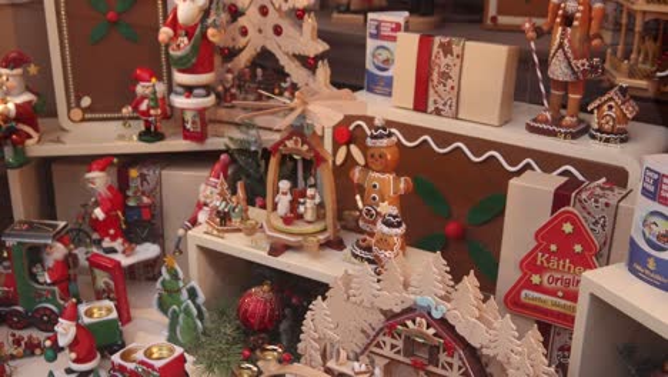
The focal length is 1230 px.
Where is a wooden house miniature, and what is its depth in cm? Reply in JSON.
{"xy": [289, 222], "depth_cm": 187.3}
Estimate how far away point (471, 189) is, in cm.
184.0
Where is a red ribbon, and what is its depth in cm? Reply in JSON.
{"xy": [423, 73], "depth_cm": 187.6}
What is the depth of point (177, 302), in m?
1.97
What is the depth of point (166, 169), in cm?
212.9
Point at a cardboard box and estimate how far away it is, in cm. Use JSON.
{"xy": [533, 217], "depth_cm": 167.3}
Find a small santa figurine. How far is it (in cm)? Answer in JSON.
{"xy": [107, 207], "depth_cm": 203.7}
